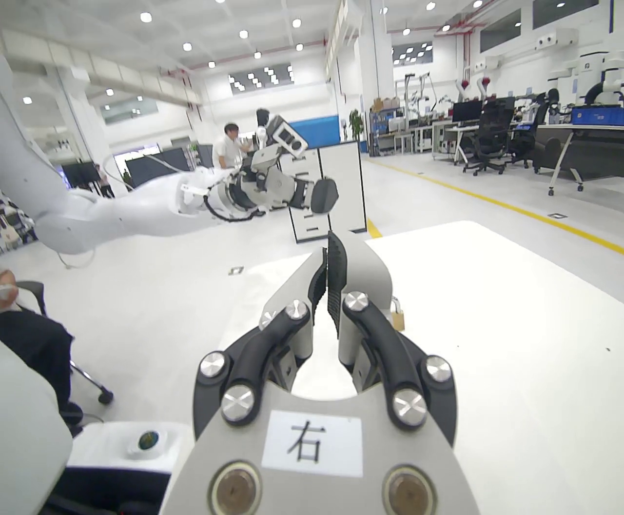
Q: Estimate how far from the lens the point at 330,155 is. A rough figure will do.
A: About 2.1 m
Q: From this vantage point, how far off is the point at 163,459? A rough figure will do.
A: About 0.5 m
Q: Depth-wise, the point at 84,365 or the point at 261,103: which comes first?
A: The point at 84,365
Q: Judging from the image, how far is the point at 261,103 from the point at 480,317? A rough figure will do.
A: About 7.6 m
